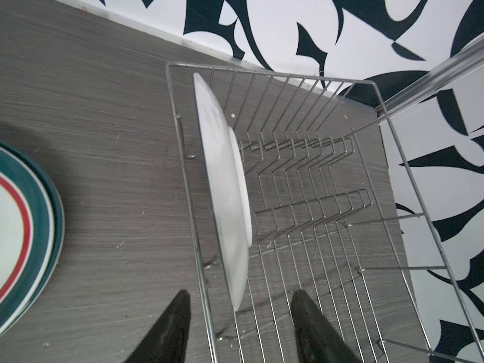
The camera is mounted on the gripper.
How far ahead along the tool axis is the white plate at (237, 261) from the TCP?

I'd say 28 mm.

How far are the fingers' ends from the teal-lettered plate at (15, 220)?

Around 252 mm, I'd say.

In 3D, how far are the fingertips from the dish rack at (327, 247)?

Roughly 303 mm.

